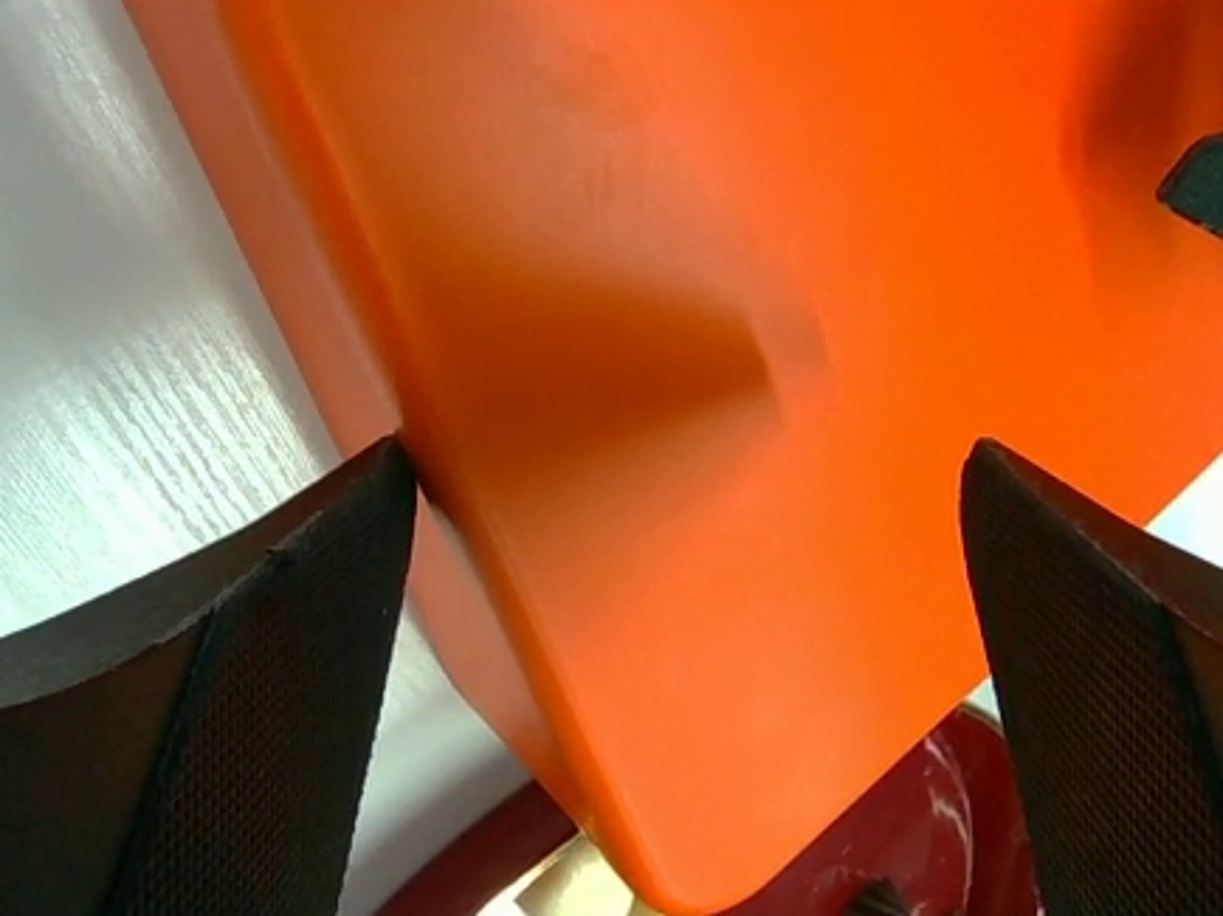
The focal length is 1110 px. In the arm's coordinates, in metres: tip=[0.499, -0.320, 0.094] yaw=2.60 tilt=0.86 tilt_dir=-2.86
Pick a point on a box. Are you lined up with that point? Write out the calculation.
Box: at (742, 156)
Where the gripper would land if lowered straight down: (674, 458)
Offset right in the picture: about 0.011 m
Offset up in the picture: about 0.040 m
Picture right, in the arm's axes = (cos(yaw), sin(yaw)) = (cos(2.60), sin(2.60)) = (-0.857, 0.516)
Picture up, in the arm's axes = (-sin(yaw), cos(yaw)) = (-0.516, -0.857)
Move = offset right * picture right + offset up * picture up = 0.011 * (-0.857, 0.516) + 0.040 * (-0.516, -0.857) = (-0.030, -0.029) m
New position = tip + move = (0.499, -0.320) + (-0.030, -0.029) = (0.469, -0.349) m
Distance to move = sqrt((-0.030)^2 + (-0.029)^2) = 0.042 m
Lined up (within 0.02 m)? 0.042 >= 0.02, so no
